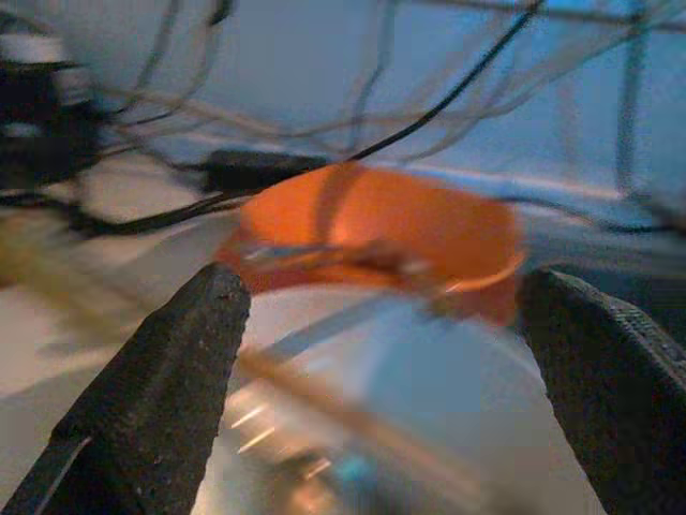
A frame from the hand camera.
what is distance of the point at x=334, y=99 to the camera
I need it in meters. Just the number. 0.45
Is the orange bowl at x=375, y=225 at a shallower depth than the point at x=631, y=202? Yes
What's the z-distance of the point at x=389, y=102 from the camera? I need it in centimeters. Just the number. 44
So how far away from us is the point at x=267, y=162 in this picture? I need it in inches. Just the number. 18
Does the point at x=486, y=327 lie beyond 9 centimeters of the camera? Yes
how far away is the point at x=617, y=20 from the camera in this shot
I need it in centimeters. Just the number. 38
